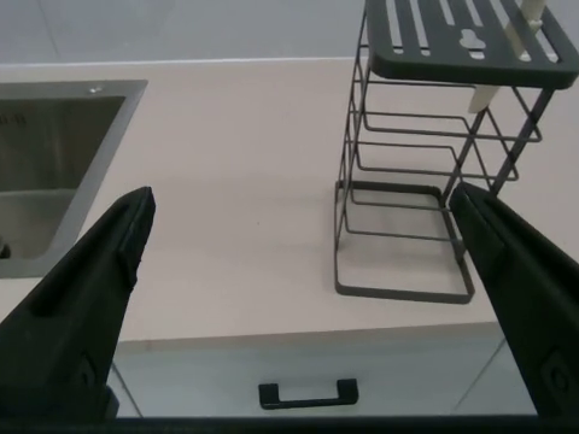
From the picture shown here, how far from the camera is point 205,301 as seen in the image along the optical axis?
310 millimetres

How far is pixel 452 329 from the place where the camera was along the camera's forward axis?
0.997 feet

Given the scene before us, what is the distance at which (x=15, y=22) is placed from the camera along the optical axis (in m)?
0.63

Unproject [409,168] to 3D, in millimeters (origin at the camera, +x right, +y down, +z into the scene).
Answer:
(138, -57, 460)

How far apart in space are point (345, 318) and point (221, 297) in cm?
9.9

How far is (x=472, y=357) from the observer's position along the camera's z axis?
378mm

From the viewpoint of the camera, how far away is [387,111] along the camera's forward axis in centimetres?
57.0

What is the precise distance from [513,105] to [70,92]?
26.38 inches

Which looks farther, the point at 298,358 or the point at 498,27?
the point at 298,358

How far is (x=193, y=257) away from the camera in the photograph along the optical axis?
345mm

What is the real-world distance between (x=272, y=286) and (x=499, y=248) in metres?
0.24

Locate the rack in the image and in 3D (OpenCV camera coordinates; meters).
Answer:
(437, 169), at (0.171, -0.056, 0.463)

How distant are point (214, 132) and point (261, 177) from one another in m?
0.12

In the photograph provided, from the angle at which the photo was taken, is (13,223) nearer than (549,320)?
No

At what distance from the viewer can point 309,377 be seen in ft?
1.21

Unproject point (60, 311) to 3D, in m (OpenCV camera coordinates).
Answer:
(-0.047, 0.020, 0.079)

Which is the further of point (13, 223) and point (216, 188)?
point (13, 223)

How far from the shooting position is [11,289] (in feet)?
1.02
